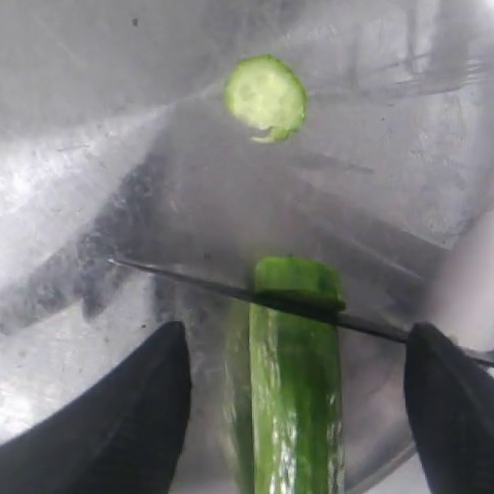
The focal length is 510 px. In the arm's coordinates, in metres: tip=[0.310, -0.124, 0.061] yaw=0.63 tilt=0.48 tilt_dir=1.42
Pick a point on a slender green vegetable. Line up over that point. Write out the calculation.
Slender green vegetable: pixel (294, 391)
Going straight down, the gripper lands at: (297, 357)
Gap right in the image: about 0.000 m
Gap up in the image: about -0.007 m
Image right, in the arm's axes = (cos(yaw), sin(yaw)) = (cos(0.63), sin(0.63)) = (0.808, 0.589)
Image up, in the arm's axes = (-sin(yaw), cos(yaw)) = (-0.589, 0.808)
Move = gap right * image right + gap up * image up = 0.000 * (0.808, 0.589) + (-0.007) * (-0.589, 0.808) = (0.004, -0.006) m
New position = tip + move = (0.310, -0.124) + (0.004, -0.006) = (0.314, -0.130) m
Distance to move = sqrt(0.004^2 + (-0.006)^2) = 0.007 m
Already lined up (within 0.02 m)? 0.007 < 0.02, so yes
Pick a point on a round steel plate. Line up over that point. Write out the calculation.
Round steel plate: pixel (479, 154)
Going straight down, the gripper lands at: (297, 357)
Gap right in the image: about 0.082 m
Gap up in the image: about 0.054 m
Image right, in the arm's axes = (cos(yaw), sin(yaw)) = (cos(0.63), sin(0.63)) = (0.808, 0.589)
Image up, in the arm's axes = (-sin(yaw), cos(yaw)) = (-0.589, 0.808)
Move = gap right * image right + gap up * image up = 0.082 * (0.808, 0.589) + 0.054 * (-0.589, 0.808) = (0.034, 0.092) m
New position = tip + move = (0.310, -0.124) + (0.034, 0.092) = (0.344, -0.032) m
Distance to move = sqrt(0.034^2 + 0.092^2) = 0.098 m
Already lined up (within 0.02 m)? 0.098 >= 0.02, so no
